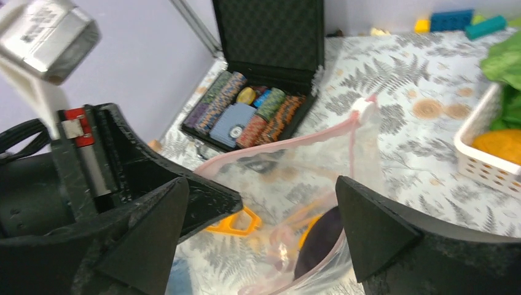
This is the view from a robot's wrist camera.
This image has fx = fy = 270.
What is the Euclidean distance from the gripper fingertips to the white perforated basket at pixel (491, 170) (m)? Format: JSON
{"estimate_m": 0.301}
